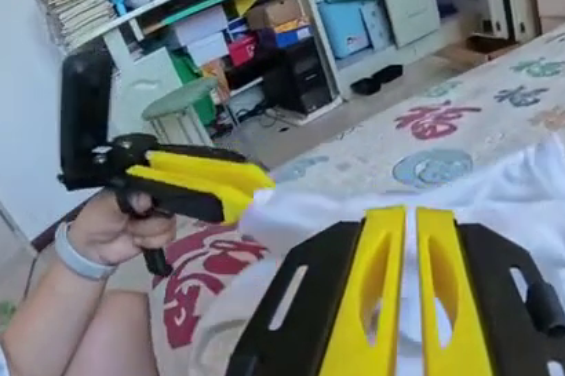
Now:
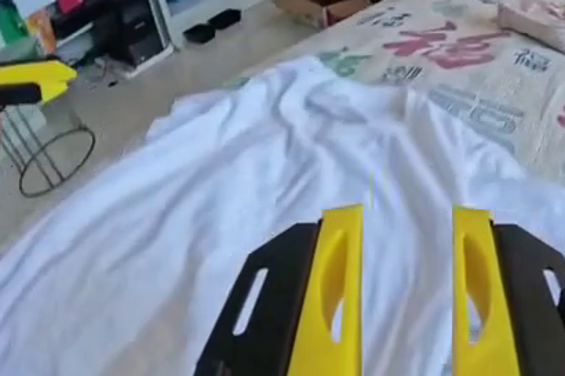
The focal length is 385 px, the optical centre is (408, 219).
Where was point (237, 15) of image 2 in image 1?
[399, 70]
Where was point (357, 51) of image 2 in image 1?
[555, 59]
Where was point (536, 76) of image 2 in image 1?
out of view
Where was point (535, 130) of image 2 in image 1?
out of view
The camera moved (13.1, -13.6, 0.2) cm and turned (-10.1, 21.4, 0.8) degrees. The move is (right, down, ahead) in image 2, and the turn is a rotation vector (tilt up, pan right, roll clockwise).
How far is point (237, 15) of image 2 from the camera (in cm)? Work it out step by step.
In image 1: (399, 70)
Lens distortion: too large to triangulate
Depth ~ 216.2 cm
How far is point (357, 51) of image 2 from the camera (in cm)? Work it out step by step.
In image 1: (555, 59)
Lens distortion: too large to triangulate
Depth ~ 74.4 cm
